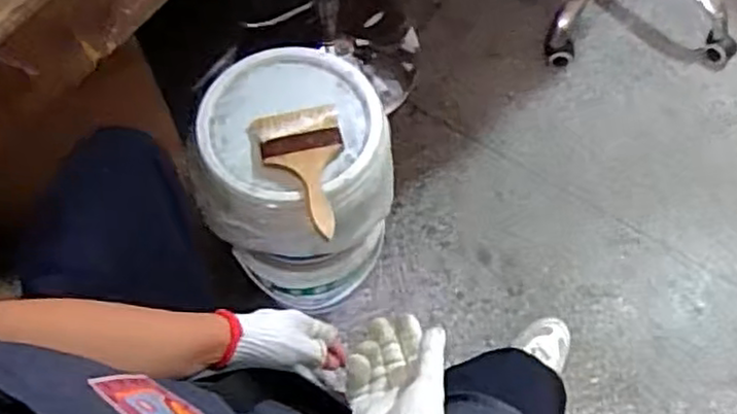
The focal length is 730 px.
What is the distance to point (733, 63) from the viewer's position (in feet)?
5.194

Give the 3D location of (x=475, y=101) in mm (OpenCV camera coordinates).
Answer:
(224, -222, 1534)

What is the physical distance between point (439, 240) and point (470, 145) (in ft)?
0.734

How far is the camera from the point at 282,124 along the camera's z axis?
960 mm

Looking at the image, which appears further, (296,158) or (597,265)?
(597,265)

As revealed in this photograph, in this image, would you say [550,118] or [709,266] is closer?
[709,266]

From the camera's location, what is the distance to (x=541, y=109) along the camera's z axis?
1.528 m

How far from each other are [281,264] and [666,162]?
2.748 feet

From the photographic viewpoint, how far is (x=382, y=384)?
66.5cm

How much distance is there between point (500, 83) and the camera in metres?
1.552

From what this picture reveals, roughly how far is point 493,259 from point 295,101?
1.892 ft

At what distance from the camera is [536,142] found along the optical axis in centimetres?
148.9

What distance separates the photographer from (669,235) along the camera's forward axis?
1.396m

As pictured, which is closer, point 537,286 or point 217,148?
point 217,148

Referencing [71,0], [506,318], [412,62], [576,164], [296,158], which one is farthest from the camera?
[412,62]

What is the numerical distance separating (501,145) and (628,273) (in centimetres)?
35.1

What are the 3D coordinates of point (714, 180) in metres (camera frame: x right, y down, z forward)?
(0.692, -0.052, 1.458)

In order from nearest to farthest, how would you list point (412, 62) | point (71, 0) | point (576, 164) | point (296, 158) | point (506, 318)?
point (71, 0) < point (296, 158) < point (506, 318) < point (576, 164) < point (412, 62)

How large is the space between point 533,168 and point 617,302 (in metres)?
0.307

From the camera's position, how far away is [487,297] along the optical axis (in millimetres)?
1349

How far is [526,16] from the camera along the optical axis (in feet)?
5.221

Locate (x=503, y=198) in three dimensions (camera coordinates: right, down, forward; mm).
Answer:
(268, -17, 1442)

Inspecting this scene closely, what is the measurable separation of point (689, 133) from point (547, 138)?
0.303 m
